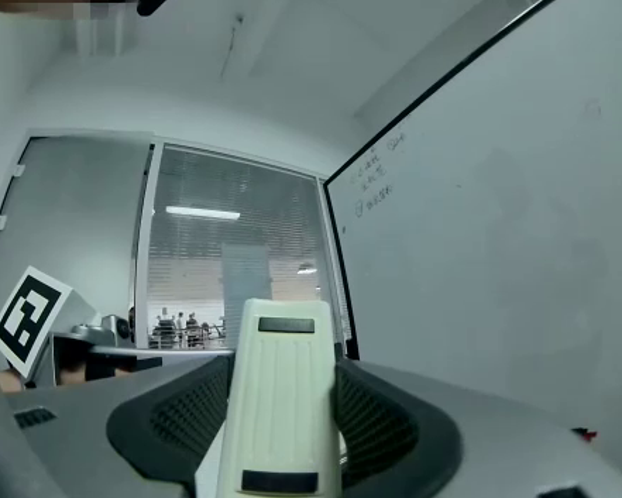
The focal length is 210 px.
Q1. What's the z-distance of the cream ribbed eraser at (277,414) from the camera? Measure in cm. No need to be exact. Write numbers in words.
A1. eight centimetres

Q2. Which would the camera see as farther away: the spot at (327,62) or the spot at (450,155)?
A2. the spot at (327,62)

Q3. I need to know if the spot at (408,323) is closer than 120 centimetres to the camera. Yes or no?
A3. yes

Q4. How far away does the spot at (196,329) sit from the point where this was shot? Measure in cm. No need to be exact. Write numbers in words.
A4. ninety-seven centimetres

